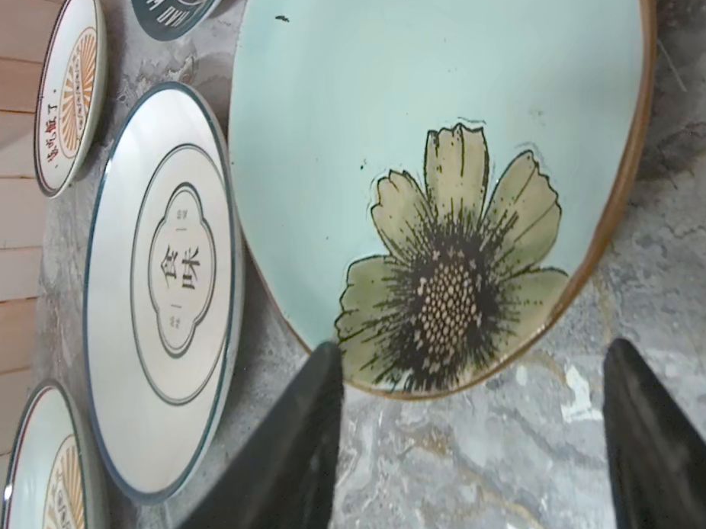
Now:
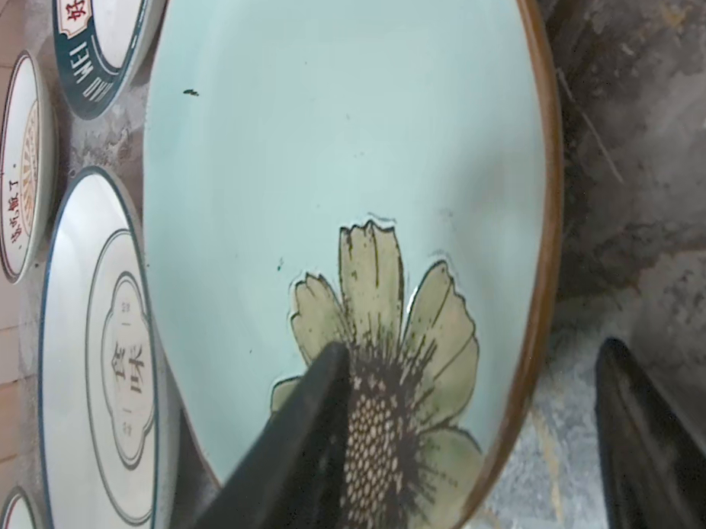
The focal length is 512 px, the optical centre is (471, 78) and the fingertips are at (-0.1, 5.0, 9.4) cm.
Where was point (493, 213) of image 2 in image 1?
[584, 108]
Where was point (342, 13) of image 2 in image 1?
out of view
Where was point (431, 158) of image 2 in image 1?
[524, 71]
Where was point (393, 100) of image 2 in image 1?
[491, 26]
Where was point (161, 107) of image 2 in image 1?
[255, 28]
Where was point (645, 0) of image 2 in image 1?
out of view
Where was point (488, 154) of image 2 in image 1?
[584, 64]
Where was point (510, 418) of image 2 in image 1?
[589, 261]
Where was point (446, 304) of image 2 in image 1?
[530, 183]
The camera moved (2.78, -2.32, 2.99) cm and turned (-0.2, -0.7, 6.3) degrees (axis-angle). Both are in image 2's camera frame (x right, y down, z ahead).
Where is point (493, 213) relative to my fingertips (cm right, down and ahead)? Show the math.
In image 1: (584, 108)
Lens distortion: small
With the camera's turn undone = (584, 108) rotated by (0.2, 0.7, -6.3) degrees = (593, 93)
Shift in y = 93 - 213 = -120 px
Pixels from centre = 93 - 78 = 15 px
Depth = (focal length * move down - pixels from centre * move ahead) / shift = (512 * (-2.32) - 15 * 2.99) / (-120) = (-1187.84 - 44.85) / (-120) = -1232.69 / (-120) = 10.3 cm
Right of the camera ~ 0.4 cm
Down from the camera ~ 2.5 cm
Offset = (right, down, depth) - fingertips = (0.4, 2.5, 10.3) - (-0.1, 5.0, 9.4) = (0.5, -2.5, 0.9) cm
Between the fingers? no
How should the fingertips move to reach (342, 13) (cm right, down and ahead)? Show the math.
In image 1: out of view, so can't triangulate
Depth ~ 15.6 cm
Right of the camera ~ -3.9 cm
Down from the camera ~ -1.8 cm
Offset = (right, down, depth) - fingertips = (-3.9, -1.8, 15.6) - (-0.1, 5.0, 9.4) = (-3.8, -6.8, 6.2) cm
Between the fingers? no
